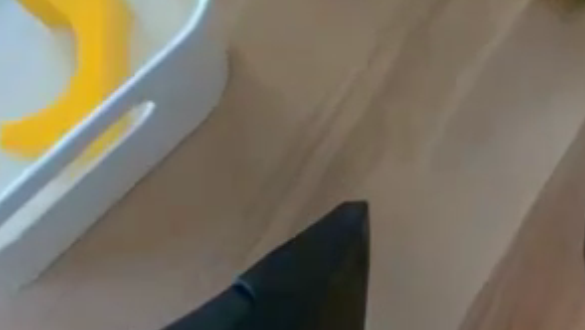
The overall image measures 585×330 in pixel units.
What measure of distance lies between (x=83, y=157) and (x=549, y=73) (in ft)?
0.560

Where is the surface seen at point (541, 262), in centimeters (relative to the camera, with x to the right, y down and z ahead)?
(9.3, 3.7, 23.3)

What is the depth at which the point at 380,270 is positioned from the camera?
0.239 meters

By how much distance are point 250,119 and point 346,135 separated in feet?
0.120

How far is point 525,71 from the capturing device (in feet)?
0.807

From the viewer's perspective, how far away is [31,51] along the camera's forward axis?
263mm

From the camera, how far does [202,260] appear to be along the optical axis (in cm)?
24.6

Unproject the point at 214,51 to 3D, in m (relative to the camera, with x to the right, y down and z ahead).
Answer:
(-0.023, -0.035, 0.208)

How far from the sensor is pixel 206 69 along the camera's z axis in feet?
0.690

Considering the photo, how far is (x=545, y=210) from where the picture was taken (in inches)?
9.29

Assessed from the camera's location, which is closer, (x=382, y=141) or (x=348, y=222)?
(x=348, y=222)

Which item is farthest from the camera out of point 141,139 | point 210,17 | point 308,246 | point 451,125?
point 451,125

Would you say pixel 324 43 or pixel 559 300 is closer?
pixel 559 300

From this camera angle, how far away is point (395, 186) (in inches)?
9.60

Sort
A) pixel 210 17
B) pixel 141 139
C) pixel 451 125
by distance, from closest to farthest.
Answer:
1. pixel 210 17
2. pixel 141 139
3. pixel 451 125

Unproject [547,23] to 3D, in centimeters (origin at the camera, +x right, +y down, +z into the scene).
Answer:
(10.3, -5.8, 24.8)

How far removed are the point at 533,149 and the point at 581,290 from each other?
0.183ft

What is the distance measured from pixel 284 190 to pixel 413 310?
64mm

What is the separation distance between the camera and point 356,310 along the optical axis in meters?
0.097

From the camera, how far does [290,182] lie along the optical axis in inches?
9.76

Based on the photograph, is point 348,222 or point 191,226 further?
point 191,226

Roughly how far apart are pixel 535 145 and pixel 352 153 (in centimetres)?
7.1
